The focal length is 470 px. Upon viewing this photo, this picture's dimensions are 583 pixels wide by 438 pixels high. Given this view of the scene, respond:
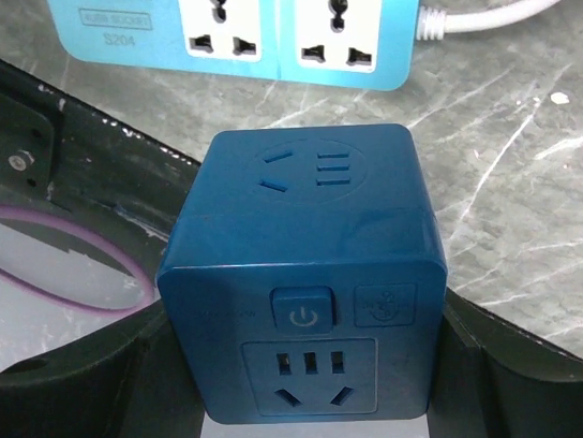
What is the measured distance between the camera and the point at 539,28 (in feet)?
0.633

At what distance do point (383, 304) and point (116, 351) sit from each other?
5.1cm

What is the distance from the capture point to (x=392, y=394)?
0.113 metres

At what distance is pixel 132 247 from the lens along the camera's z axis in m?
0.332

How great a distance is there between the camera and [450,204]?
0.844ft

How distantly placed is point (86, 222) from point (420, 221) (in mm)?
285

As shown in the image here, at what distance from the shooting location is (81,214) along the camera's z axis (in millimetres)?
326

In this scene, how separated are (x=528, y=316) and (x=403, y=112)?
16.7 centimetres

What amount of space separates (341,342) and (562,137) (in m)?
0.182

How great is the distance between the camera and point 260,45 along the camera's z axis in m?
0.199

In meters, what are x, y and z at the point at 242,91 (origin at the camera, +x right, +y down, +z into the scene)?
(-0.025, -0.067, 0.248)

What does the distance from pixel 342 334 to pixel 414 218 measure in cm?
3.0

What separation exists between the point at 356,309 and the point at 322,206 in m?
0.024

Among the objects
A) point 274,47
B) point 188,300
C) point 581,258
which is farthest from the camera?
point 581,258

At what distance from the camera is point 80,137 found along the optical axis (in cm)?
29.2

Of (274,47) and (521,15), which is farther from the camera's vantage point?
(274,47)

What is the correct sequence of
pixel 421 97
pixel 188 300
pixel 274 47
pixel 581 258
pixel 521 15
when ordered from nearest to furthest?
pixel 188 300 → pixel 521 15 → pixel 274 47 → pixel 421 97 → pixel 581 258

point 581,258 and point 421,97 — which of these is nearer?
point 421,97

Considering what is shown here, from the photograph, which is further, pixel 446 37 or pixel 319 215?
pixel 446 37

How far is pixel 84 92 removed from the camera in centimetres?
27.4

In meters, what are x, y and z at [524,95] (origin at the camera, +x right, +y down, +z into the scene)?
(0.111, -0.059, 0.211)

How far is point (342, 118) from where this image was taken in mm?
242

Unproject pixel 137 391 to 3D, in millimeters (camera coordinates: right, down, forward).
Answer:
(-28, 31, 87)
